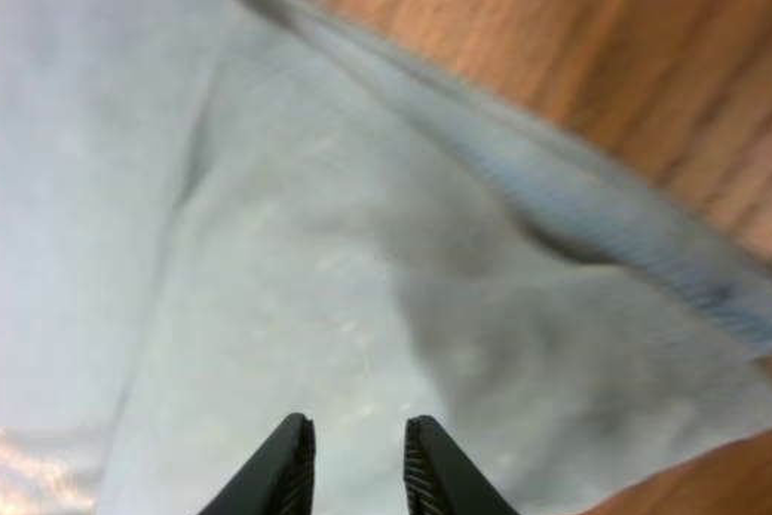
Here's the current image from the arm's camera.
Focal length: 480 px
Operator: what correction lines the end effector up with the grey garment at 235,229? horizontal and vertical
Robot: left by 3.8 cm, then up by 1.9 cm
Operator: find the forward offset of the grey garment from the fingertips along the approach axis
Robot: 6.7 cm
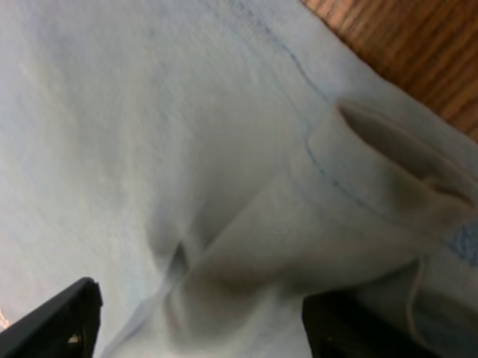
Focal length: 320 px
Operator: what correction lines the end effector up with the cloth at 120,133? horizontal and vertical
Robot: left by 2.7 cm, then up by 3.9 cm
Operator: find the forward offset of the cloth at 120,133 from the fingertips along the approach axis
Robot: 3.3 cm
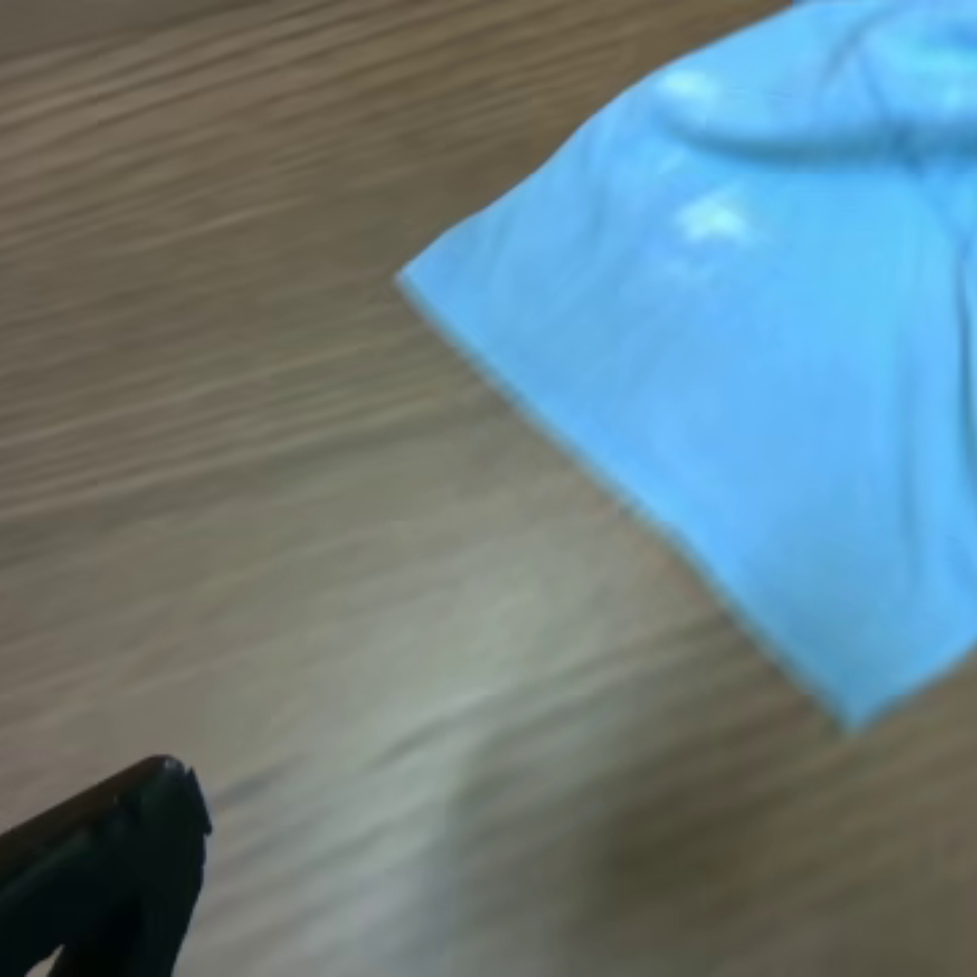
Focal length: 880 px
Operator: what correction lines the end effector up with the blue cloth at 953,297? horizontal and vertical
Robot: right by 10.1 cm, then up by 1.3 cm
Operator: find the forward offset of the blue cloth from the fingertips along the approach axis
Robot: 19.1 cm
